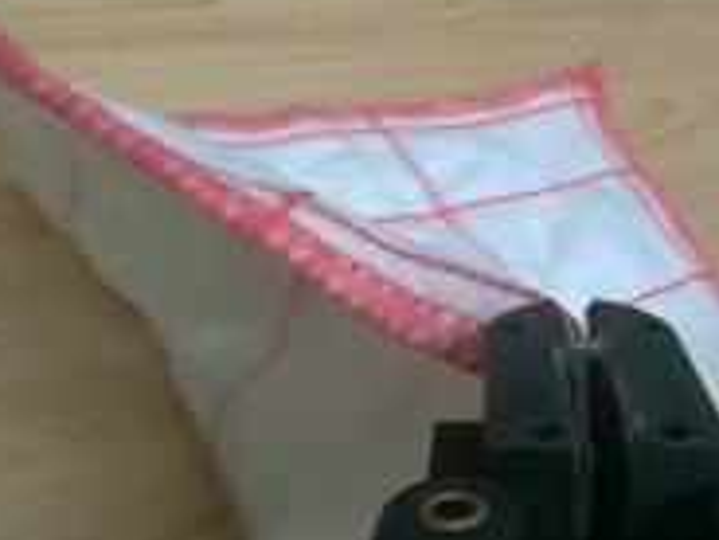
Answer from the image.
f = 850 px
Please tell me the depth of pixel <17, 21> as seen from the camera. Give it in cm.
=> 24.5 cm, roughly.
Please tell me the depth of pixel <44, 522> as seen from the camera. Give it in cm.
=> 16.1 cm, roughly.
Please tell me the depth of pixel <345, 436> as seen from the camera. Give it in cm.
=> 15.0 cm, roughly.
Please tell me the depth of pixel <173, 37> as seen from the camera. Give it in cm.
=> 26.1 cm, roughly.
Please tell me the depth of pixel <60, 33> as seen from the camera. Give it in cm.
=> 24.7 cm, roughly.
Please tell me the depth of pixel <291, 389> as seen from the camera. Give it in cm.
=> 16.3 cm, roughly.
